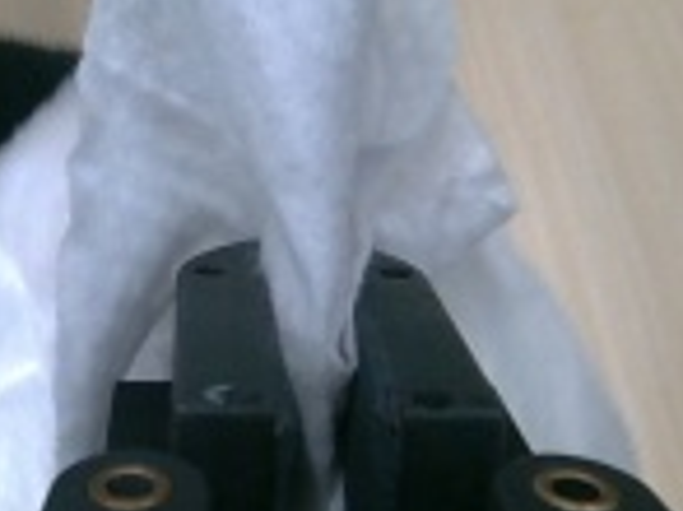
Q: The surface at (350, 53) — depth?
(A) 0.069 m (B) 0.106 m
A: B
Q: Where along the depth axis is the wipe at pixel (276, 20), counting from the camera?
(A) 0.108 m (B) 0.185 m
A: A
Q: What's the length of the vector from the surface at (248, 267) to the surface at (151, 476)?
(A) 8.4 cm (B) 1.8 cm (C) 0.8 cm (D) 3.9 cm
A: D
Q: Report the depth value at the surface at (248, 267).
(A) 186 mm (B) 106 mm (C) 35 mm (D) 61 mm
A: B
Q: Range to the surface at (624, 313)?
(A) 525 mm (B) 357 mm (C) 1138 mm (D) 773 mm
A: B
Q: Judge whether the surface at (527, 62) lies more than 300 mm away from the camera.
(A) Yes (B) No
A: A
